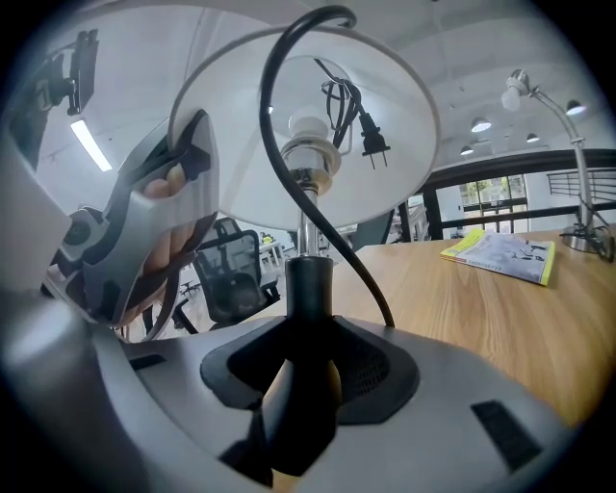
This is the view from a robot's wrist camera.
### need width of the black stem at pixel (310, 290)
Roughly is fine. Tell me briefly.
The breadth of the black stem at pixel (310, 290) is about 0.03 m.

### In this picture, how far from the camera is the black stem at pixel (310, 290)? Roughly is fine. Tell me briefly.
Looking through the camera, the black stem at pixel (310, 290) is about 0.10 m away.

